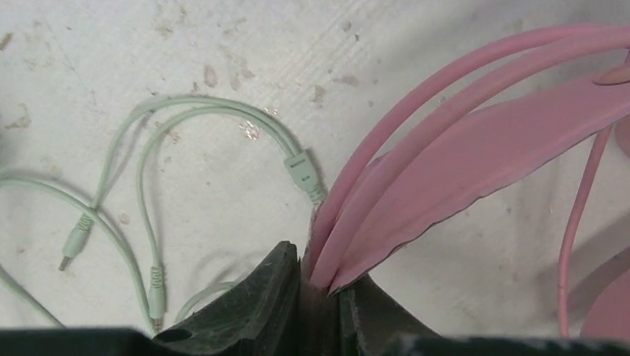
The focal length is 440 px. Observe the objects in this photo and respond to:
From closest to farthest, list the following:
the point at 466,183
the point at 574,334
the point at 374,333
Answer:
the point at 374,333 → the point at 466,183 → the point at 574,334

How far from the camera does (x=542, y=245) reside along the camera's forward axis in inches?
8.83

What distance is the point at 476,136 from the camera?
0.367ft

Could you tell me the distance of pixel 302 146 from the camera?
23.0cm

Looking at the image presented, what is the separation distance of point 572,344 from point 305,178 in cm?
20.0

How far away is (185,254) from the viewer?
26.0 cm

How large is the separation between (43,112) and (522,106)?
0.801 feet

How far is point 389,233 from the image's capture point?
107 mm

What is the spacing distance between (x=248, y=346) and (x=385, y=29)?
177 millimetres

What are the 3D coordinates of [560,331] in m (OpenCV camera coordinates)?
(0.136, 0.085, 0.234)

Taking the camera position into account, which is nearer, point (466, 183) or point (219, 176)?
point (466, 183)

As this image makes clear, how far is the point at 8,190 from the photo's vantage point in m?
0.27

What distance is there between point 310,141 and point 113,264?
0.15 meters

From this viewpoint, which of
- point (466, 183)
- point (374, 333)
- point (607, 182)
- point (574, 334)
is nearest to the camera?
point (374, 333)

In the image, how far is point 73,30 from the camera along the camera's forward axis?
9.17 inches

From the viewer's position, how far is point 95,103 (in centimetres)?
24.2

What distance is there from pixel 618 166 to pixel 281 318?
198 mm

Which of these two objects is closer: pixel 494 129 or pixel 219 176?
pixel 494 129

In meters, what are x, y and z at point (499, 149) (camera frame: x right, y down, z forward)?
(0.046, -0.007, 0.107)

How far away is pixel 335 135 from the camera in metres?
0.23

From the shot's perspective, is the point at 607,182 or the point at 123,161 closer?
the point at 607,182

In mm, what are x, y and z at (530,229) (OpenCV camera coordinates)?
(112, 27, 223)
